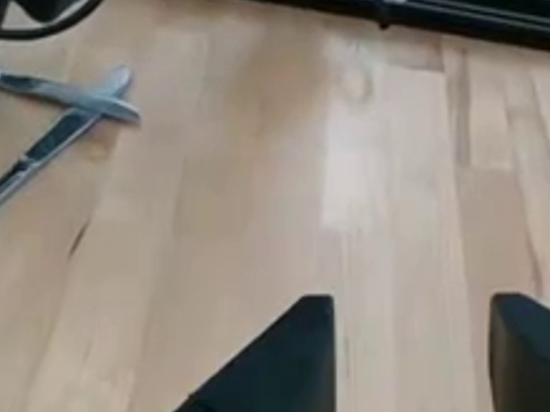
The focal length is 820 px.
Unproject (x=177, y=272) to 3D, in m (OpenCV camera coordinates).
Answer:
(-0.056, 0.039, 0.487)

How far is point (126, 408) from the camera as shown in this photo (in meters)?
0.422

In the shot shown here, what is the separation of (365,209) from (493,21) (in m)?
0.258

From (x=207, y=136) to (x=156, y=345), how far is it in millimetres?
173

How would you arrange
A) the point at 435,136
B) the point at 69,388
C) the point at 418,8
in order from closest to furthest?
the point at 69,388 < the point at 435,136 < the point at 418,8

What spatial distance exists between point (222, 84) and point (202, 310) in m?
0.207

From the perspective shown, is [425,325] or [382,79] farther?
[382,79]

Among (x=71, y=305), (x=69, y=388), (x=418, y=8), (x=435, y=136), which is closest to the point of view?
(x=69, y=388)

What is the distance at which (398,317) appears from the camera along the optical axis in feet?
1.583

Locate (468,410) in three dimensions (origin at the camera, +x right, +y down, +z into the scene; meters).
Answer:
(0.107, 0.112, 0.444)

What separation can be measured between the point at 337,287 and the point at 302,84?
0.639 feet

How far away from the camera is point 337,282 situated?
0.495m

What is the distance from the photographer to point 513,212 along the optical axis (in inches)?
21.92

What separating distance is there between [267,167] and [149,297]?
5.29 inches

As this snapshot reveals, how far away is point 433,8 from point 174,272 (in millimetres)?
352

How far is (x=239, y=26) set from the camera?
0.667m

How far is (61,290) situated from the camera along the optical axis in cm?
46.9

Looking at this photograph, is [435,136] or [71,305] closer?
[71,305]

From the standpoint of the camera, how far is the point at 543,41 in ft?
2.294

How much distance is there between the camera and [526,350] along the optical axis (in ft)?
0.288

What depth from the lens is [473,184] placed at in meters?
0.572

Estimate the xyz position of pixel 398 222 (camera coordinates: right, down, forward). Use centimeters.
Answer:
(8.2, 1.1, 53.8)
